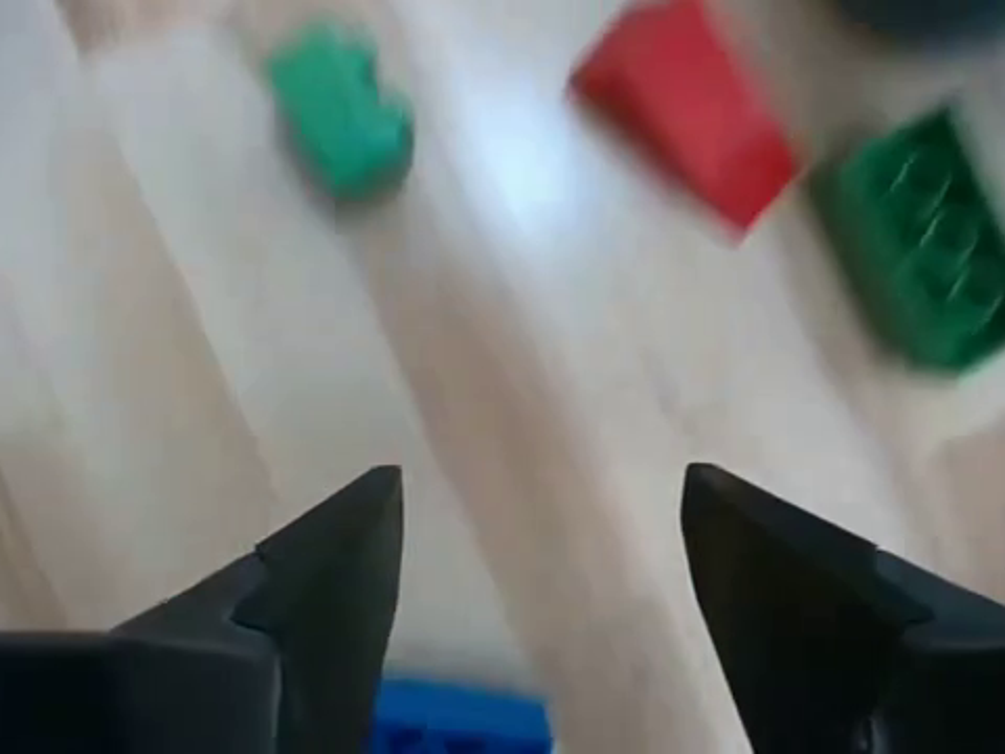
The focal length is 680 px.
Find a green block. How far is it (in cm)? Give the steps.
Position in the image: (932, 239)
Edges: (874, 138), (976, 363)
Size in the image = sqrt((976 - 874)^2 + (363 - 138)^2) = 247 px
Real size: about 6.5 cm
Depth = focal length * real size / size in the image = 680 * 6.5 / 247 = 17.9 cm
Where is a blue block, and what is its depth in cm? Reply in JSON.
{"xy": [451, 719], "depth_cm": 16.4}
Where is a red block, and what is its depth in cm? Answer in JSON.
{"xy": [689, 105], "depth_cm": 16.5}
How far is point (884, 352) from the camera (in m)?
0.187
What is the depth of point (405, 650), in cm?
18.7
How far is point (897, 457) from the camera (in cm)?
18.9
